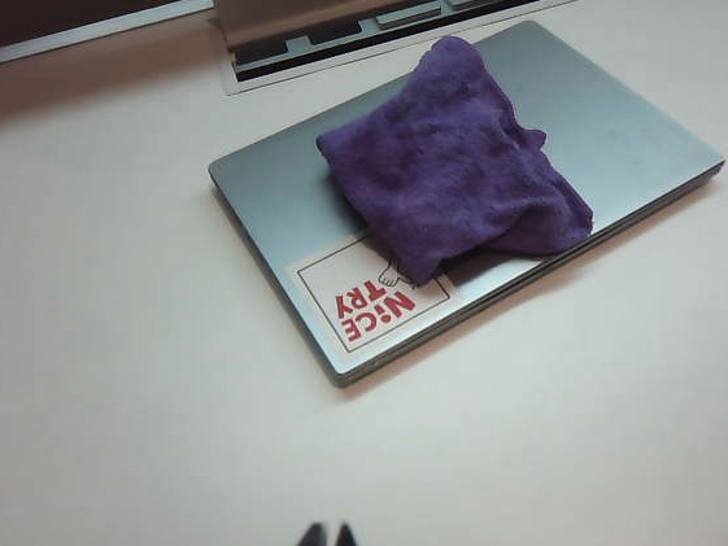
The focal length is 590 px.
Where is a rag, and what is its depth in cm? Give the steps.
Location: (453, 164)
Endpoints: (389, 99), (513, 254)
Span in the image = √((513 − 389)² + (254 − 99)²) = 198 px
True span ≈ 13.4 cm
Distance = focal length × true span ÷ span in the image = 590 × 13.4 ÷ 198 = 39.9 cm
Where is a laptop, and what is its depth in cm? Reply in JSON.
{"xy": [623, 129], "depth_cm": 45.8}
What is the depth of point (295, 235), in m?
0.428
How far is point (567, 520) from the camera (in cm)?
32.2
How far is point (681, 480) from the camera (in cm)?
32.8
